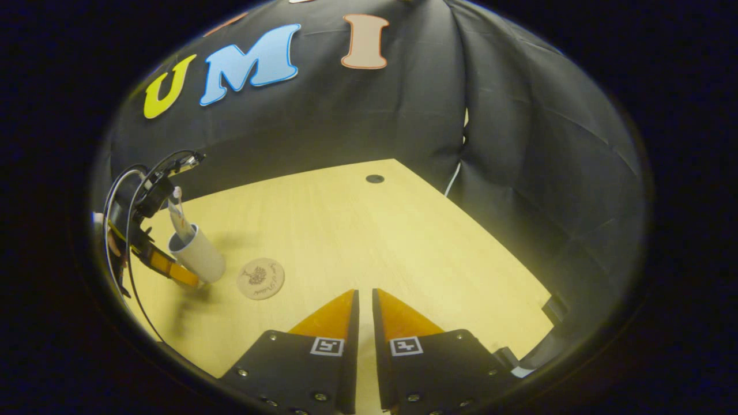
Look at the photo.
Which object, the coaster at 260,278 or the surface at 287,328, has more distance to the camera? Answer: coaster at 260,278
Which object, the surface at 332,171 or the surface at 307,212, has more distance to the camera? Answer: surface at 332,171
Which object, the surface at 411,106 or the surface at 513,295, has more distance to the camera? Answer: surface at 411,106
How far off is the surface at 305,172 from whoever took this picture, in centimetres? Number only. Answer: 58.3
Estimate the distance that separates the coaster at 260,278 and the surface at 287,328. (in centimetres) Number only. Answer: 10.2
